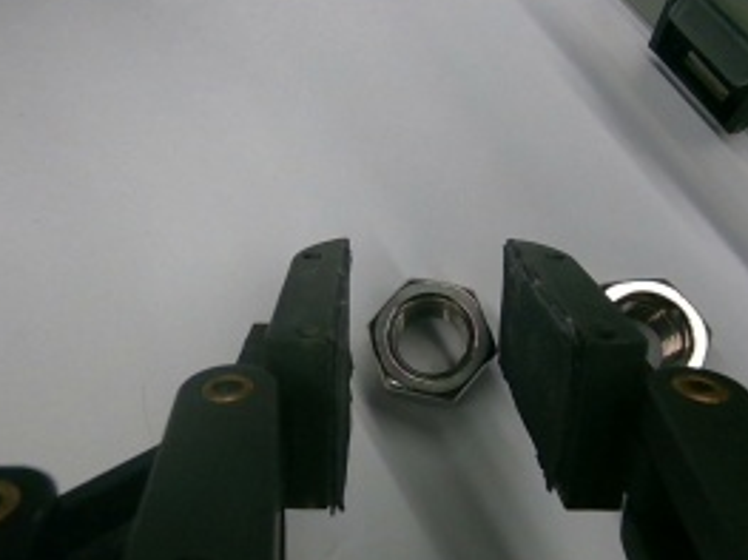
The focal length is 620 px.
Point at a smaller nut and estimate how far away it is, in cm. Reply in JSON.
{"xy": [430, 336], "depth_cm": 12.2}
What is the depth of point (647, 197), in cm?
13.0
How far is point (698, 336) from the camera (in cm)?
10.5
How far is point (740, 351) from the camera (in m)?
0.117
